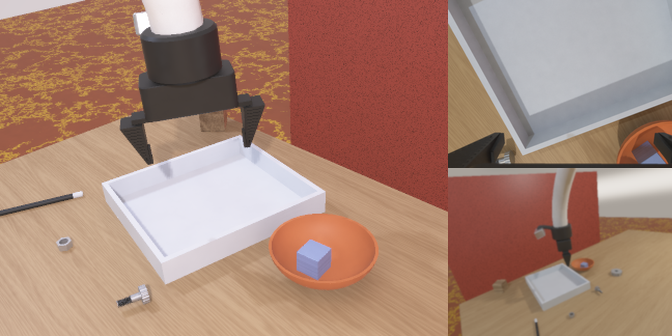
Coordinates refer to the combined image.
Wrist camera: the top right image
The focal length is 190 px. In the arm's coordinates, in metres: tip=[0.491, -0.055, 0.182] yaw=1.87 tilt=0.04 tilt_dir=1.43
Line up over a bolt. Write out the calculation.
Bolt: at (506, 158)
Where the gripper would land: (569, 87)
Offset right in the picture ≈ -0.079 m
Offset up in the picture ≈ -0.088 m
Picture right, in the arm's axes = (cos(yaw), sin(yaw)) = (cos(1.87), sin(1.87)) = (-0.295, 0.956)
Picture up, in the arm's axes = (-sin(yaw), cos(yaw)) = (-0.956, -0.295)
Move = offset right × picture right + offset up × picture up = -0.079 × (-0.295, 0.956) + (-0.088) × (-0.956, -0.295) = (0.107, -0.050) m
Goal = tip + move = (0.491, -0.055) + (0.107, -0.050) = (0.598, -0.105) m
Length of the move = √(0.107² + (-0.050)²) = 0.118 m
Lined up to begin with (within 0.02 m)? 0.118 ≥ 0.02, so no
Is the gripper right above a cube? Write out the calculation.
Cube: at (647, 154)
Where the gripper would land: (569, 87)
Offset right in the picture ≈ 0.095 m
Offset up in the picture ≈ -0.079 m
Picture right, in the arm's axes = (cos(yaw), sin(yaw)) = (cos(1.87), sin(1.87)) = (-0.295, 0.956)
Picture up, in the arm's axes = (-sin(yaw), cos(yaw)) = (-0.956, -0.295)
Move = offset right × picture right + offset up × picture up = 0.095 × (-0.295, 0.956) + (-0.079) × (-0.956, -0.295) = (0.047, 0.114) m
Goal = tip + move = (0.491, -0.055) + (0.047, 0.114) = (0.538, 0.059) m
Length of the move = √(0.047² + 0.114²) = 0.123 m
Lined up (within 0.02 m)? 0.123 ≥ 0.02, so no
